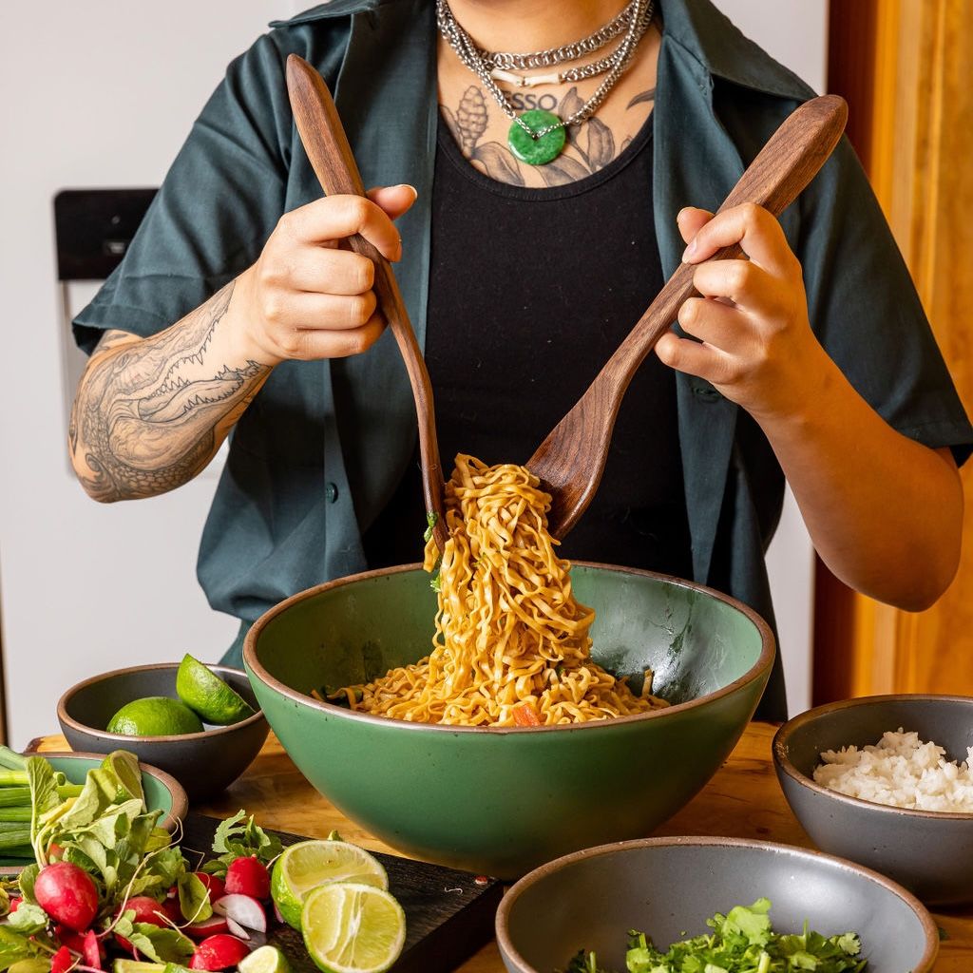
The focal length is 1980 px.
I want to know how far the halved lime near (319, 873) is from the camera.
Answer: Around 1.06 m.
I want to know how far the gray ceramic bowl near (164, 753) is from the camera.
Answer: Around 1.21 m.
nearer the camera? the green ceramic bowl near (508, 766) or the point at (452, 203)
Answer: The green ceramic bowl near (508, 766).
what depth is the point at (604, 255) at
Answer: Around 1.51 m.
From the camera, how far is the point at (421, 36)?
Answer: Around 1.52 m.
how far is the green ceramic bowl near (508, 766) from the gray ceramic bowl near (164, 753) in real life
Answer: Around 0.25 m.
